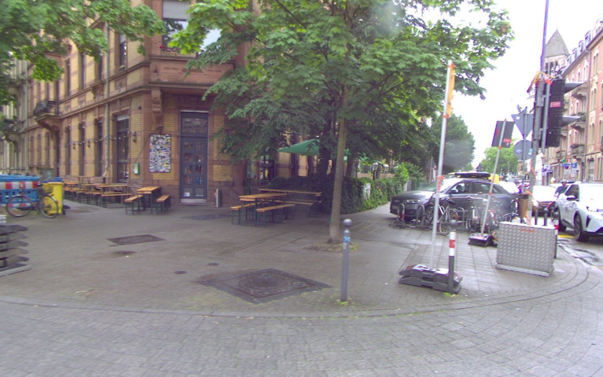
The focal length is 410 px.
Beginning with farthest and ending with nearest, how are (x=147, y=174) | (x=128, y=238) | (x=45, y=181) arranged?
(x=147, y=174) → (x=45, y=181) → (x=128, y=238)

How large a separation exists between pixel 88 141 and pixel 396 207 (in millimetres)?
15375

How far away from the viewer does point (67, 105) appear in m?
22.7

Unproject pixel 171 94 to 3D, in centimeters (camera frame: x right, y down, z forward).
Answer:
(-500, -344, 1561)

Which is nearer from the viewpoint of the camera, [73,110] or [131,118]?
[131,118]

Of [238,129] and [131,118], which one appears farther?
[131,118]

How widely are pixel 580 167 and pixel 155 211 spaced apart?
5012 cm

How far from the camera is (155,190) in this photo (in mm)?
15501

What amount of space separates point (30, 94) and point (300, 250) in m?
32.0

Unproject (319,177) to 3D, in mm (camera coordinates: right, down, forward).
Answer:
(654, -391, 15427)

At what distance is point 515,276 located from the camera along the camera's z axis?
7.15 metres

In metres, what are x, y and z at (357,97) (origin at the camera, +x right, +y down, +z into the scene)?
(1.03, -1.65, 7.83)

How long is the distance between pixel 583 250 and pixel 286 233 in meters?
6.91

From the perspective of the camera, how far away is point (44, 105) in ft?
86.3

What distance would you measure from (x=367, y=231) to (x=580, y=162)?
47.7 metres

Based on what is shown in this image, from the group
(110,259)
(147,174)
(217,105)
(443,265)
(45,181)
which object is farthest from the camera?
(147,174)

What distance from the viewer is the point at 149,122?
15.5m

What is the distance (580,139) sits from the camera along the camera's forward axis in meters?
48.3

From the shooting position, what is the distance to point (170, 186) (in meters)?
15.7

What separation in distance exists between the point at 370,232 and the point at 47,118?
21689 millimetres

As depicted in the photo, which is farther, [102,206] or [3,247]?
[102,206]

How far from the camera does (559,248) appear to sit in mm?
10222

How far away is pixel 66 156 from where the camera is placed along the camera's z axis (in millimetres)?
23605
